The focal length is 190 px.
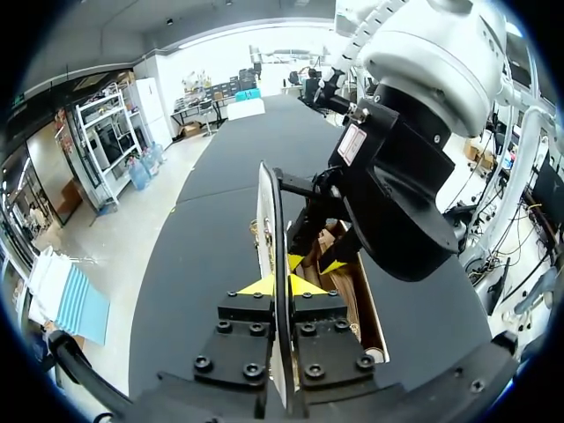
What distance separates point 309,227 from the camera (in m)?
0.179

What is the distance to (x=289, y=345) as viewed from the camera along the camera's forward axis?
7.8 cm

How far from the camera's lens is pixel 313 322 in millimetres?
72

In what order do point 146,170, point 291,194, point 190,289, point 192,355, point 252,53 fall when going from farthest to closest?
point 146,170 > point 252,53 > point 291,194 > point 190,289 > point 192,355

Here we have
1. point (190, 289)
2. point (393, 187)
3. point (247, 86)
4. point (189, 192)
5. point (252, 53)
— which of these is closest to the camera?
point (393, 187)

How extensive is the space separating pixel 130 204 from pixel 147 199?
0.412m

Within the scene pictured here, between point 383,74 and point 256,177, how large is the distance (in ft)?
1.711

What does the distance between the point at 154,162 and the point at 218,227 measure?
3.321m

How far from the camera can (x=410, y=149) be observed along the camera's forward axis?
83 millimetres

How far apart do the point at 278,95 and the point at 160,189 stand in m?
2.234

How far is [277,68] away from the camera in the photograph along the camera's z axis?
430.8cm

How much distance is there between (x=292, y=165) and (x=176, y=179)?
8.308ft

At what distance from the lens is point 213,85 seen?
4.261 metres

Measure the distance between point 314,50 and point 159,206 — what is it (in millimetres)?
2388

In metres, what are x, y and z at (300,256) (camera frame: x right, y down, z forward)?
(0.021, 0.053, 0.206)

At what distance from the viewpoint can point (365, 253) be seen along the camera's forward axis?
1.073ft

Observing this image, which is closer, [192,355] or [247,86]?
[192,355]

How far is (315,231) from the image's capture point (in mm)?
182

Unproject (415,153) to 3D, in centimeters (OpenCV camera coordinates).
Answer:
(7.7, -3.2, 8.4)

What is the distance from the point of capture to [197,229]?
43.6 centimetres

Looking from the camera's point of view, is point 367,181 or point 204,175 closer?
point 367,181

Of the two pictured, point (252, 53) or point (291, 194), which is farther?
point (252, 53)

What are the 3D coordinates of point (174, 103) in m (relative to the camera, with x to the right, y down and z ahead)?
(-3.147, -3.100, 4.127)
